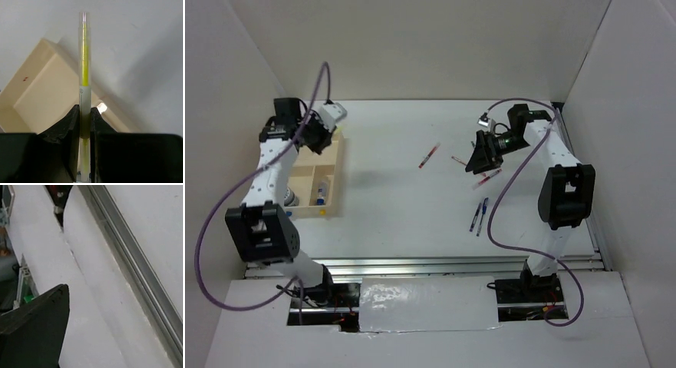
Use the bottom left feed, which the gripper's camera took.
- depth reading for the metal rail at (x=128, y=257) (centimeters): 46
- front-most of the spot at (x=4, y=268), the spot at (x=175, y=351): spot at (x=175, y=351)
- the spot at (x=146, y=186) camera range (centimeters): 37
- the spot at (x=173, y=355) camera distance (centimeters): 42
- distance camera to the spot at (x=137, y=234) (centimeters): 42
